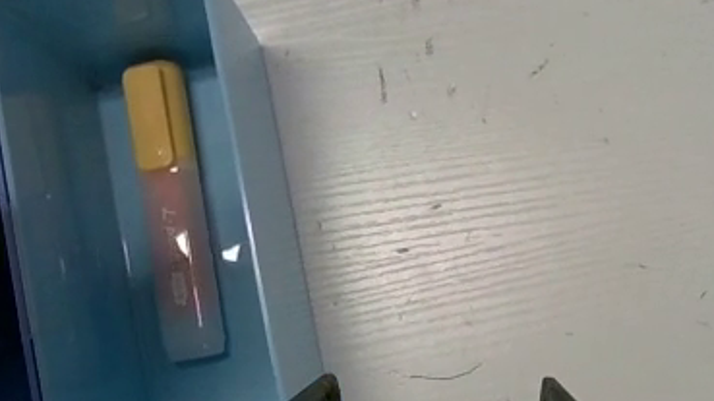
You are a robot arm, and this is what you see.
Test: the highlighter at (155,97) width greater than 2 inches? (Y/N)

N

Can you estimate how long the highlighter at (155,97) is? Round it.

around 4 inches

